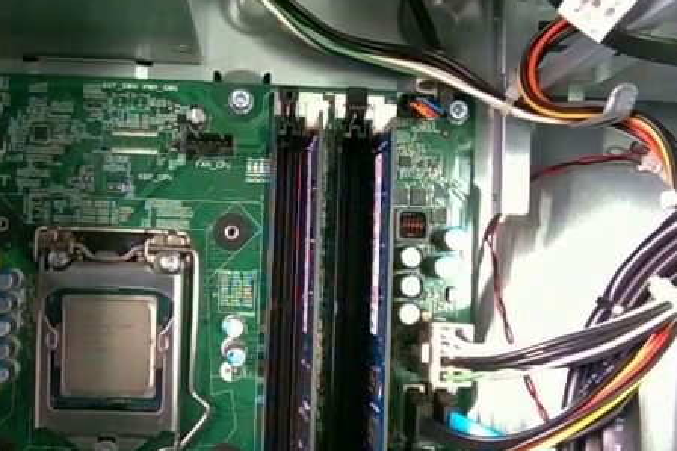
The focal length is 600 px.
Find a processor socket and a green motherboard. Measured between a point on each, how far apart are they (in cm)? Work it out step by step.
Processor socket: at (112, 338), depth ≈ 19.0 cm
Green motherboard: at (97, 156), depth ≈ 19.6 cm
Offset across the image ≈ 5.9 cm
Depth offset = 19.6 - 19.0 = 0.6 cm
Straight-line distance = √(offset across the image² + depth offset²) = √(5.9² + 0.6²) = 5.9 cm
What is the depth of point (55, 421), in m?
0.189
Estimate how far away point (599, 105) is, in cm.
17.8
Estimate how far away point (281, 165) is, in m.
0.195
